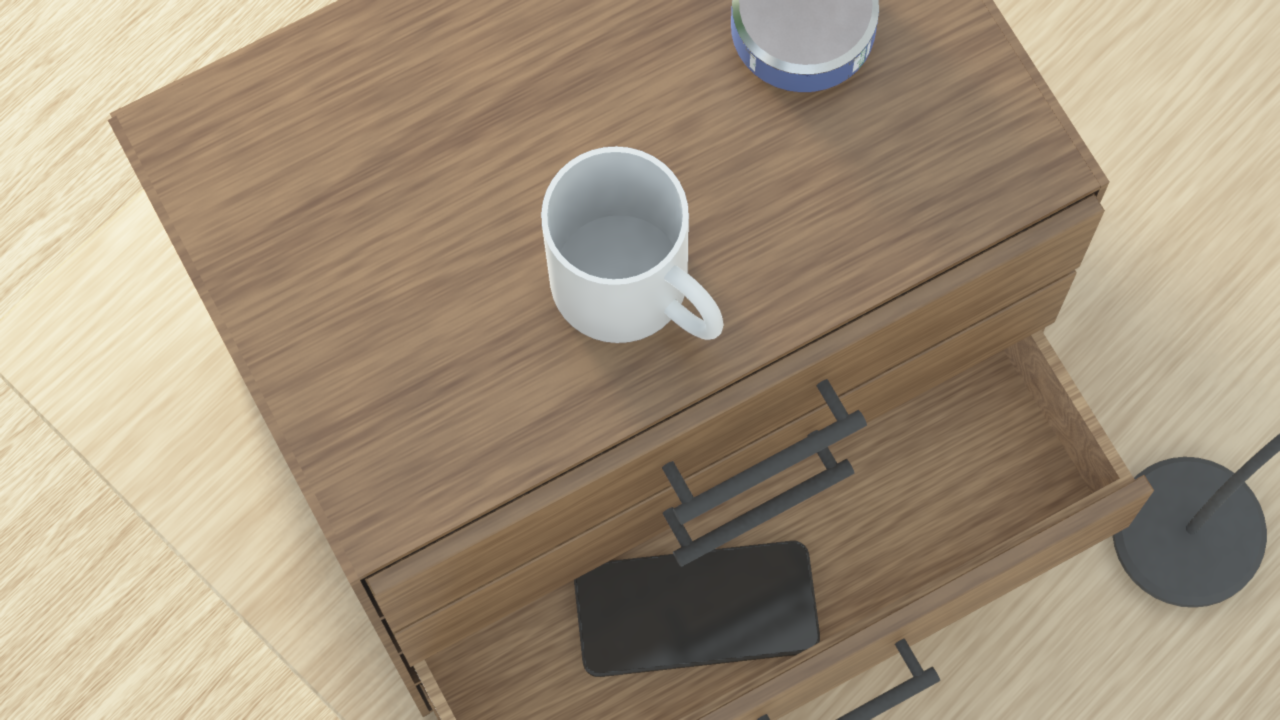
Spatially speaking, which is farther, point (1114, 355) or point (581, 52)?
point (1114, 355)

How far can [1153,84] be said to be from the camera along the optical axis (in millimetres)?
2018

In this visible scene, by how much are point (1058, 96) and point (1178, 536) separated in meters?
0.358

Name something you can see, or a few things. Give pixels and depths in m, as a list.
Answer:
- phone (697, 609): 1.771 m

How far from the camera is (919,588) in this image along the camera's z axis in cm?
170.0

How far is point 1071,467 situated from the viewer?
180.6 centimetres

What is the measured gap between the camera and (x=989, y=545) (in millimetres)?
1791

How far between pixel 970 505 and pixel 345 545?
0.517 meters

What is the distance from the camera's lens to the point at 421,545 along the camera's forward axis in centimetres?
146.1

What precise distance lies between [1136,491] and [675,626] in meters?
0.320

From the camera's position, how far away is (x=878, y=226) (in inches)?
59.51

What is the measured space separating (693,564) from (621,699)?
4.06 inches

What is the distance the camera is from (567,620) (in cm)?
177.9

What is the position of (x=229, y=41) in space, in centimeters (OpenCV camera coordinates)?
(-45.4, -35.3, 290.7)

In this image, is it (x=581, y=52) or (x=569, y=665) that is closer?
(x=581, y=52)

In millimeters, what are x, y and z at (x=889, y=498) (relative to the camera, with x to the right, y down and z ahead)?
(171, 95, 1801)

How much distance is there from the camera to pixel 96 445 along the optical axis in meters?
1.943

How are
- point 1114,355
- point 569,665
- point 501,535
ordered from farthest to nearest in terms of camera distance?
1. point 1114,355
2. point 569,665
3. point 501,535
